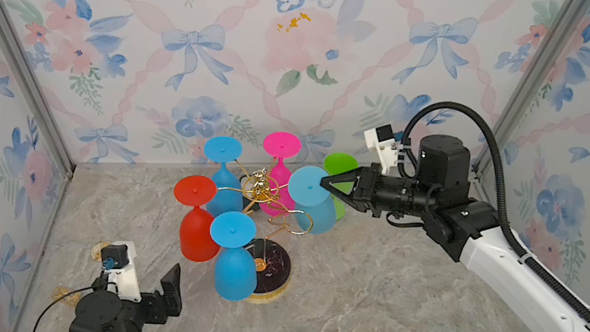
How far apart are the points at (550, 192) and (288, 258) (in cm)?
62.2
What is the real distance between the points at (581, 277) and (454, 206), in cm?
51.8
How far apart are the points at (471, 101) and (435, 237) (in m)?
0.672
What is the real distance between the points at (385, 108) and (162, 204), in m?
0.638
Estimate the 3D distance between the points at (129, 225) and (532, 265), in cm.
87.6
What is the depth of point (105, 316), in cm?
54.0
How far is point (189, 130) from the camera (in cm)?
117.5
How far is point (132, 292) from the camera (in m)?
0.647
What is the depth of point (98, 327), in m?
0.529
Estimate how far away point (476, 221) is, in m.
0.576
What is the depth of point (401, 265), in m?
1.030
